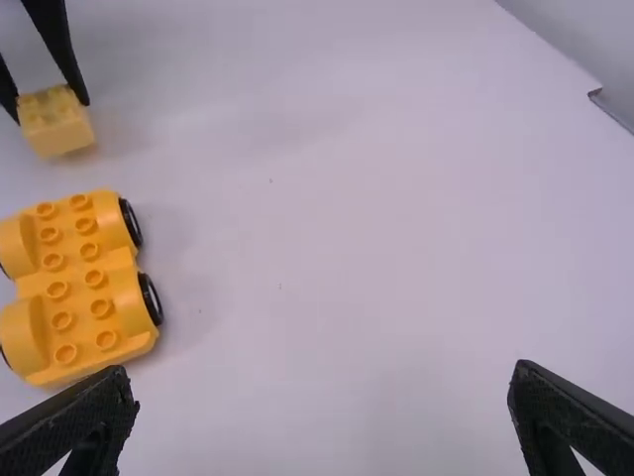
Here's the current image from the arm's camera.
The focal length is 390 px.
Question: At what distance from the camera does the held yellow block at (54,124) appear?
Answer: 8.7 in.

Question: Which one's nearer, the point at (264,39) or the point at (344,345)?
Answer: The point at (344,345).

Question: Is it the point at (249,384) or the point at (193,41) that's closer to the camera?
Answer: The point at (249,384).

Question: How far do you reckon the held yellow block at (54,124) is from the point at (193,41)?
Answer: 5.8 in.

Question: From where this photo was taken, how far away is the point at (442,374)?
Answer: 7.7 in.

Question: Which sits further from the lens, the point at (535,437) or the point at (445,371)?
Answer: The point at (445,371).

